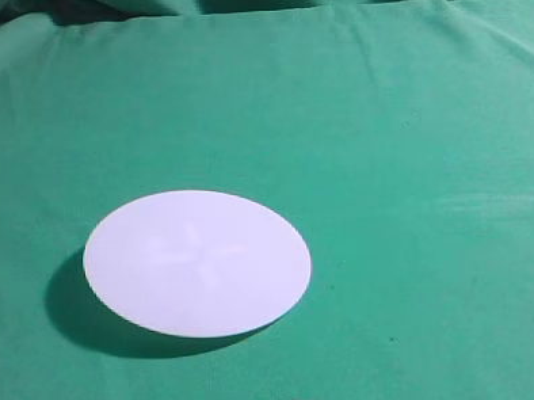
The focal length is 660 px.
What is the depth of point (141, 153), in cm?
45.0
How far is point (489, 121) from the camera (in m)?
0.47
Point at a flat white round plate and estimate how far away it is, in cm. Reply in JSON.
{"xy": [198, 263], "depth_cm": 34.2}
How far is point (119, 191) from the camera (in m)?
0.41
